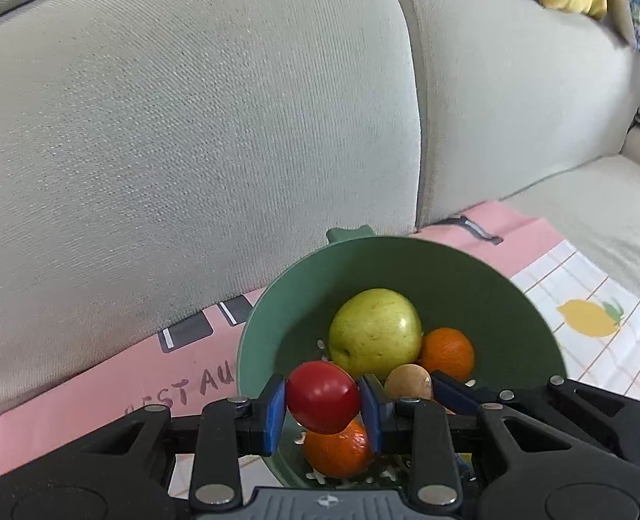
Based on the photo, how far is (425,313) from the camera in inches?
10.54

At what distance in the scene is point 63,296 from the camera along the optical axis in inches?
9.54

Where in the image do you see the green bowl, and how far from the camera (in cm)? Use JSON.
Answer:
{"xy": [518, 311], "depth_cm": 23.0}

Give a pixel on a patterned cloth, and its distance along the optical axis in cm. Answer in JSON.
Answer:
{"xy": [594, 341], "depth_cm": 28.8}

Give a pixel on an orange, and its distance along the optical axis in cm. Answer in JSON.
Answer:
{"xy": [447, 352], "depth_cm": 23.9}

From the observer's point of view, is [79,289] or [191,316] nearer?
[79,289]

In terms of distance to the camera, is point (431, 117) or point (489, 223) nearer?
point (431, 117)

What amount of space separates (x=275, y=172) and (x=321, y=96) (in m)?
0.076

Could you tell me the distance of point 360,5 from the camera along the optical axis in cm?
28.9

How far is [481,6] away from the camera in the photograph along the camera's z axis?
0.353 m

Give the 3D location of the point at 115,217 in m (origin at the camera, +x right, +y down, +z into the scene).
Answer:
(-0.149, -0.033, 0.247)

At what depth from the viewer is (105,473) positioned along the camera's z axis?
0.186 ft

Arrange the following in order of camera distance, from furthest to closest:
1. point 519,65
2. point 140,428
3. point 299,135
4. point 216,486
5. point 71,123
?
point 519,65, point 299,135, point 71,123, point 140,428, point 216,486

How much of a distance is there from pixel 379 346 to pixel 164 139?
0.207 meters

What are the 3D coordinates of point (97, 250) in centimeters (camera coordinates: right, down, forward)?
(-16.6, -1.0, 24.7)

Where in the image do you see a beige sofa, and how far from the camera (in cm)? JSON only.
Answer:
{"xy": [173, 133], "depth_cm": 24.9}

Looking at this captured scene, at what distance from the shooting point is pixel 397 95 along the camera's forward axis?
33.5 cm

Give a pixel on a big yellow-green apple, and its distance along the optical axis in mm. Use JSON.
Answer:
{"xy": [374, 332], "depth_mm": 232}

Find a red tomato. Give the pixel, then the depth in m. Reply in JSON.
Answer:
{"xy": [323, 397], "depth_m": 0.131}

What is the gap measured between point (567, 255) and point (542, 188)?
0.601 ft

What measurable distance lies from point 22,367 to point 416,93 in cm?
44.8

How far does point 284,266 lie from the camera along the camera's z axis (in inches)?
13.67

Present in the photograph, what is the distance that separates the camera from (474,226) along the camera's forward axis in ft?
1.325
